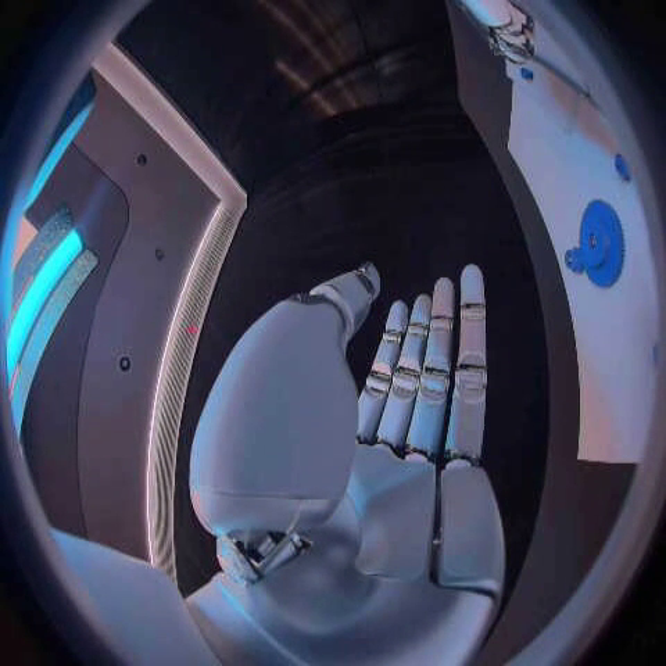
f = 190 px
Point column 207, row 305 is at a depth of 45 inches.
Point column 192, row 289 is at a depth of 41 inches.
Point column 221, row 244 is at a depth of 47 inches.
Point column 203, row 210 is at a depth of 42 inches.
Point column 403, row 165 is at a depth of 28 inches.
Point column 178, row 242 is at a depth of 38 inches.
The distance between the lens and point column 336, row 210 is 32 inches.
